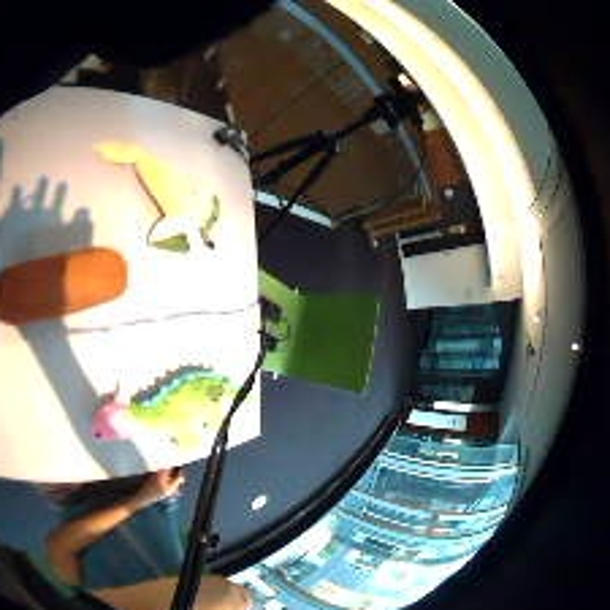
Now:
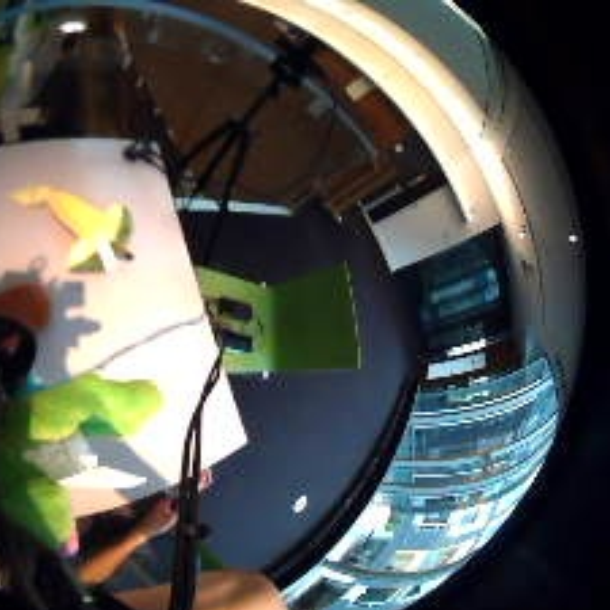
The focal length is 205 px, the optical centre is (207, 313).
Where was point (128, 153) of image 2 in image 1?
[218, 135]
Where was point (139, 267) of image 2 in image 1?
[217, 257]
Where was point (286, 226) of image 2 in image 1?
[323, 236]
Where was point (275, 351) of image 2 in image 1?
[292, 357]
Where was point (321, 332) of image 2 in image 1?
[338, 352]
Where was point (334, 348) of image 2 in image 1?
[346, 371]
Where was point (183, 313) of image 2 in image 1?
[240, 310]
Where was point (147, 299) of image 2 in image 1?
[214, 290]
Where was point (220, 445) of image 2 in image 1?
[238, 435]
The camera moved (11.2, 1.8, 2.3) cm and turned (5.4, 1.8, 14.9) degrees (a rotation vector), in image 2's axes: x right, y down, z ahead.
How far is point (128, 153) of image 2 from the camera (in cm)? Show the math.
In image 1: (218, 135)
Lens distortion: too large to triangulate
Depth by eye: about 41.5 cm
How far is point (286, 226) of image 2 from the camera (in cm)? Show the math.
In image 1: (323, 236)
Lens distortion: too large to triangulate
Depth by eye: about 197.7 cm
